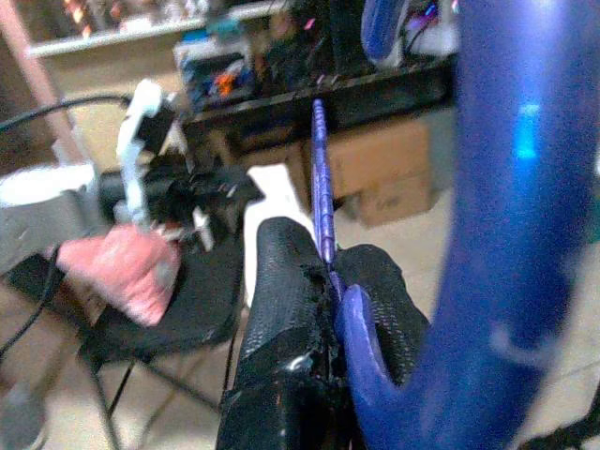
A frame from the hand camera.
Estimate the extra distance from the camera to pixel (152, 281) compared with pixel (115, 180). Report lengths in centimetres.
53.4 cm
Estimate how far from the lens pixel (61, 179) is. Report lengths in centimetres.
30.6 cm
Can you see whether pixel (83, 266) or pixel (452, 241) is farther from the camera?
Pixel (83, 266)
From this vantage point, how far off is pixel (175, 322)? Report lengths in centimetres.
88.4 cm
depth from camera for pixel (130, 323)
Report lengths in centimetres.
90.6 cm
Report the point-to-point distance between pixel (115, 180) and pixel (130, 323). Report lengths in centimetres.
69.8 cm
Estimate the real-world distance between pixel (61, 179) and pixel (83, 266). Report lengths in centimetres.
51.9 cm
